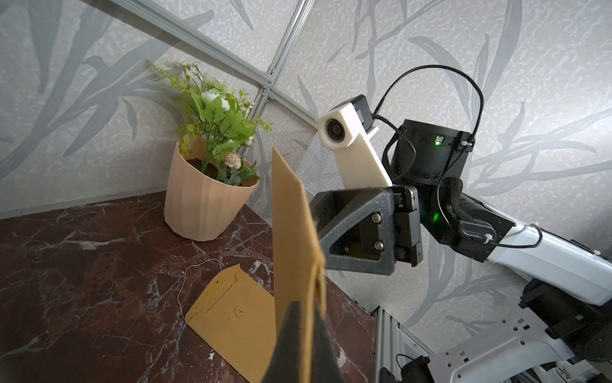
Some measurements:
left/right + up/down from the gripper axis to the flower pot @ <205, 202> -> Left: 216 mm; down: 145 mm
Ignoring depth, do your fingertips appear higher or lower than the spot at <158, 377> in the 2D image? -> Higher
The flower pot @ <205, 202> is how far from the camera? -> 466 mm
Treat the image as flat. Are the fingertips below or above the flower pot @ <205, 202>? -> Below
